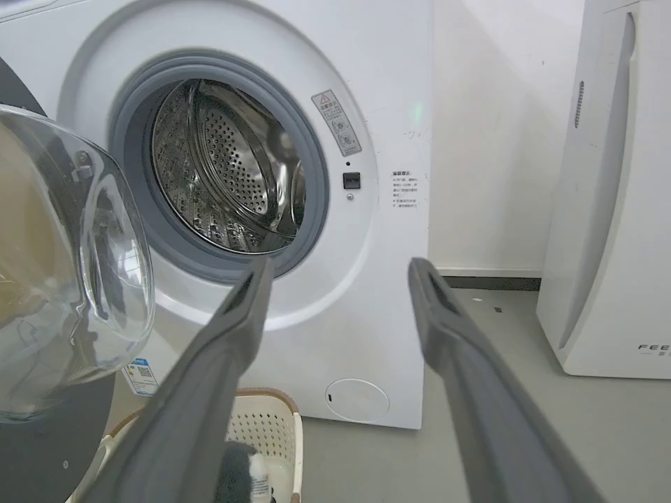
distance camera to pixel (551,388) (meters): 0.694
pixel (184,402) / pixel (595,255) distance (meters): 0.731
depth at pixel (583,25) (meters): 0.559
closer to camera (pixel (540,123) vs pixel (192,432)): pixel (192,432)
